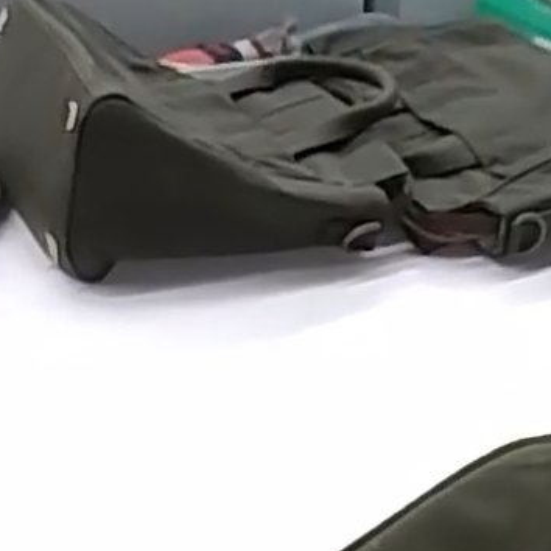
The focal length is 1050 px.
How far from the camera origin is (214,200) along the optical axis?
590 millimetres

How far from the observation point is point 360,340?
0.613m

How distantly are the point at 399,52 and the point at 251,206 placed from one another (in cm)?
30.6

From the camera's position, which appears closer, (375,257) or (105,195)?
(105,195)

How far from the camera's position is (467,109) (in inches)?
30.51

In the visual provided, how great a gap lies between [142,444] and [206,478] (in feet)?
0.133

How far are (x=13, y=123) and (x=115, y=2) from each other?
59.5cm

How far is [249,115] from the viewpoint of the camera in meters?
0.737

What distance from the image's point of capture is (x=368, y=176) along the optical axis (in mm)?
671

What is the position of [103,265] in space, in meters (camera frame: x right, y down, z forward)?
(-0.095, -0.004, 0.608)

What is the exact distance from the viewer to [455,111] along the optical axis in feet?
2.554

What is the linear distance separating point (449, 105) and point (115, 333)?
0.326 meters

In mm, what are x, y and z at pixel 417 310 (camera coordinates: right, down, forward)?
(85, 21, 628)

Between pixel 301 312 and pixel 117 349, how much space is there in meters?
0.105

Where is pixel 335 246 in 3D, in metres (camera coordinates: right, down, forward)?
(0.036, -0.017, 0.639)

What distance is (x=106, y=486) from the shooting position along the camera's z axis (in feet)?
1.927

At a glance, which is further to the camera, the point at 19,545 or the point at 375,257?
the point at 375,257

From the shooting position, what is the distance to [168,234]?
600mm

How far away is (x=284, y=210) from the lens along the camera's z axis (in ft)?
1.982

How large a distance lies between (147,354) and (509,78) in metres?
0.385
